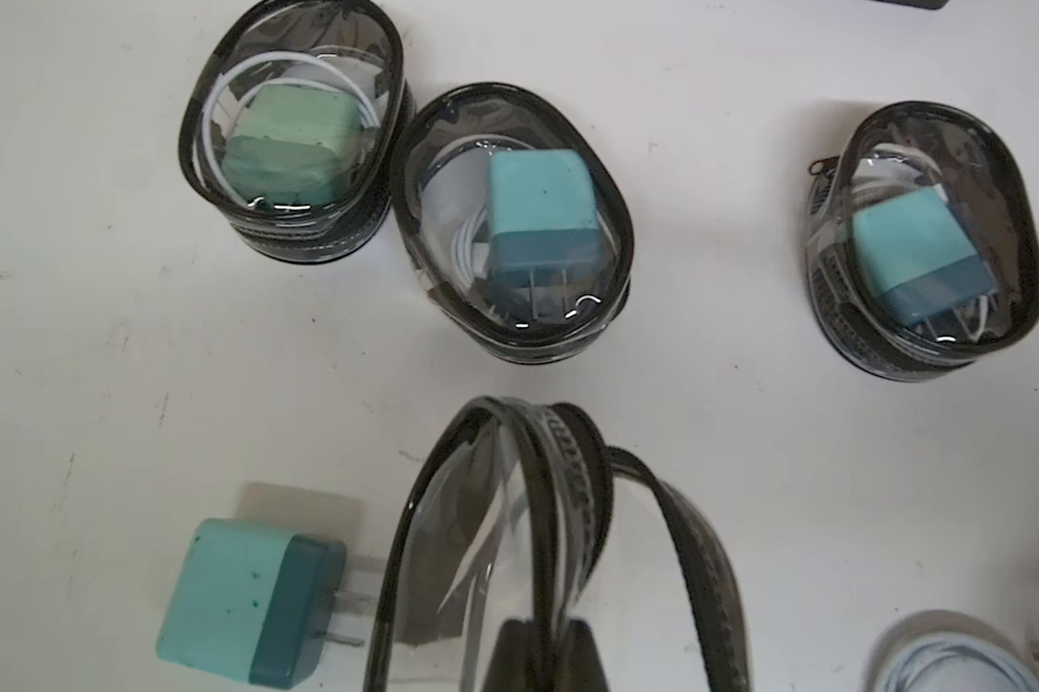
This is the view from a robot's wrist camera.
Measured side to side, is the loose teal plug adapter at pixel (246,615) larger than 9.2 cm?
no
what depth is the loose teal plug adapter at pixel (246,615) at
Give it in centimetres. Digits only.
17.9
